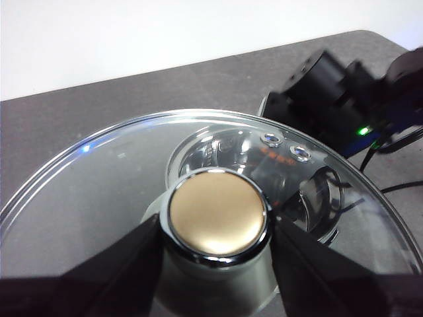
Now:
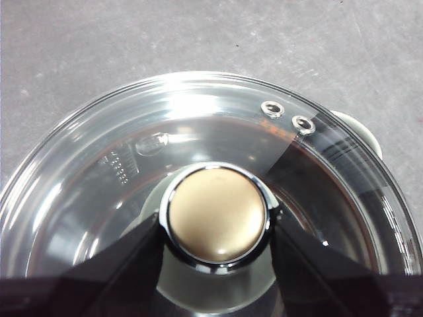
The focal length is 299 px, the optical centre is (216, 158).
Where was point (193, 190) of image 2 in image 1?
moved
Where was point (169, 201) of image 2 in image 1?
moved
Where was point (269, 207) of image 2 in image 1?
moved
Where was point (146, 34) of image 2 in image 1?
[217, 103]
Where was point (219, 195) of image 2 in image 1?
moved
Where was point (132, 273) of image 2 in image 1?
on the gripper
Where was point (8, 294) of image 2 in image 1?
on the gripper
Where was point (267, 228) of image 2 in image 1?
moved
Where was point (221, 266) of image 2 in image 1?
moved
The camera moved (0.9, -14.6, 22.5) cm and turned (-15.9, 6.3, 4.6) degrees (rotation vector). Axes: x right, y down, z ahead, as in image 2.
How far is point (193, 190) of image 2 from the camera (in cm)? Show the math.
In image 1: it moved, so can't triangulate
Depth by eye ≈ 11.5 cm
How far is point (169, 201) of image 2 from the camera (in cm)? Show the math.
In image 1: it moved, so can't triangulate
Depth by eye ≈ 11.4 cm
